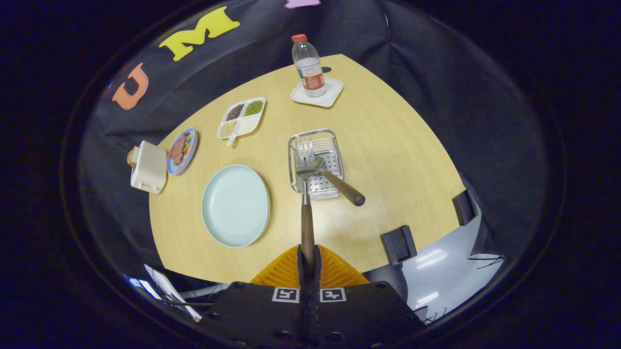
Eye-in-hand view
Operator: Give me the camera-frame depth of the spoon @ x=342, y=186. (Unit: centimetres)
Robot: 15.8
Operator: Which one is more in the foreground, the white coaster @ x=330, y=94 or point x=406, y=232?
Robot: point x=406, y=232
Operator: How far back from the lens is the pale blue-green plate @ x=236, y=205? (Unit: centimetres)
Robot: 31.3
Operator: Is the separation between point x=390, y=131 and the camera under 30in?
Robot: yes
